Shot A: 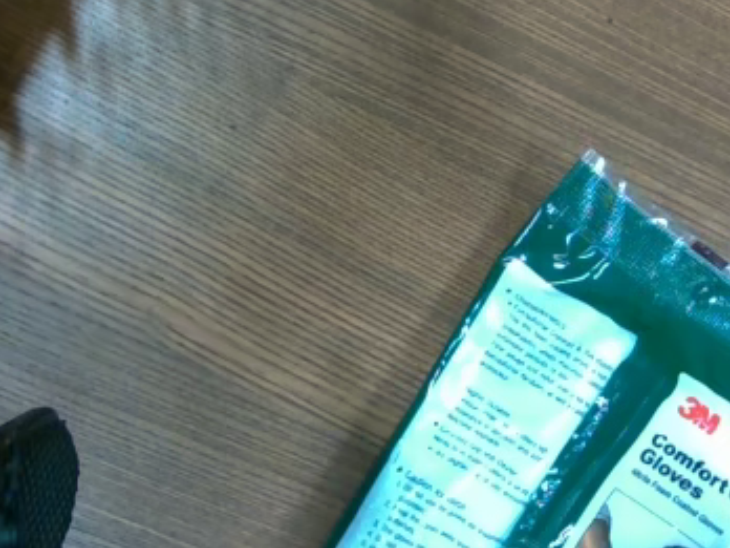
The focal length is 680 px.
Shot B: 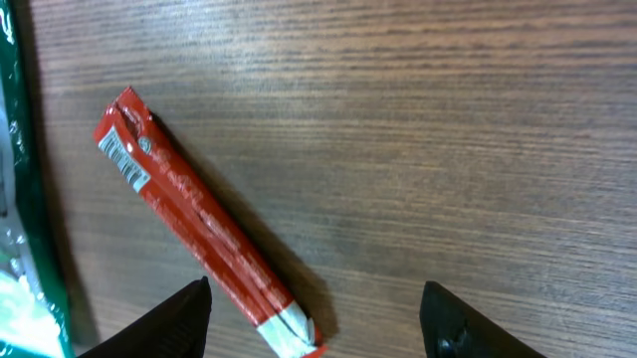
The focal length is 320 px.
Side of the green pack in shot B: left.
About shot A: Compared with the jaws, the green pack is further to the right in the image.
